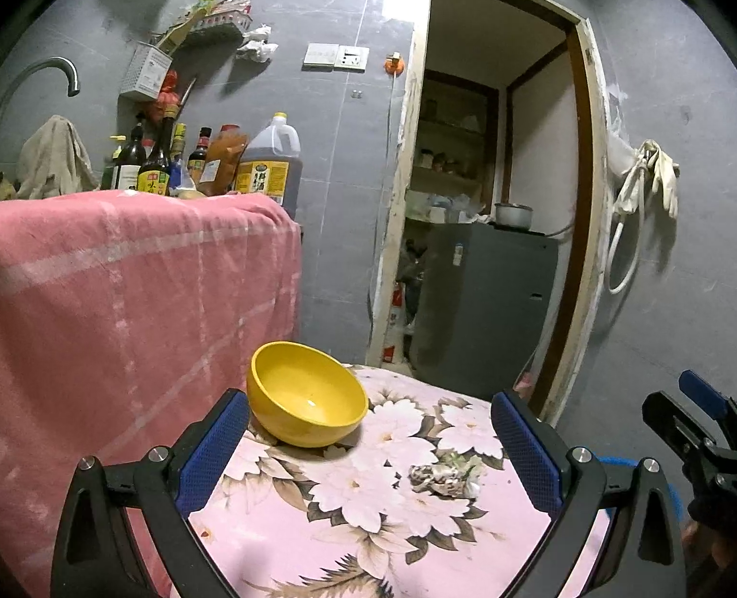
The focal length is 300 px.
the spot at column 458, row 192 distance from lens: 201.9 cm
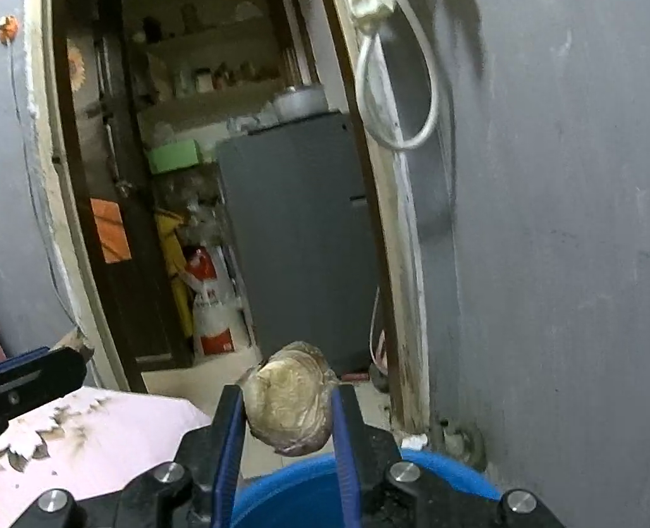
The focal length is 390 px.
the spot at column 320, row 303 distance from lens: 122.3 cm
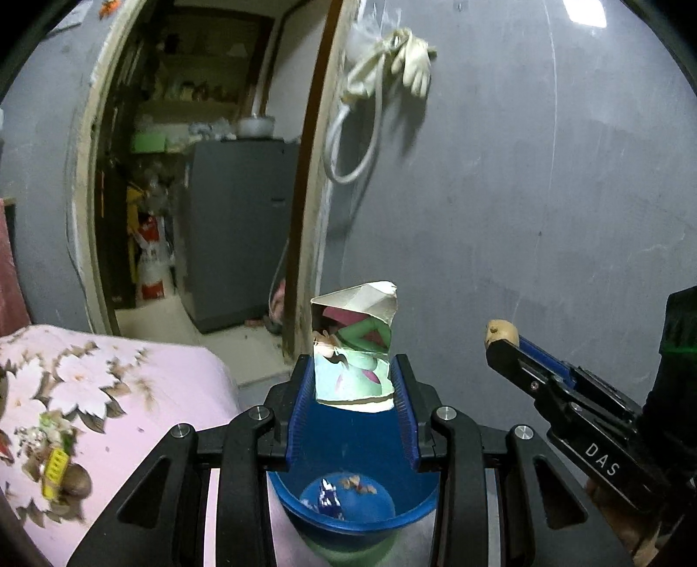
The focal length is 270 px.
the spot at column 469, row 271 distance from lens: 60.1 cm
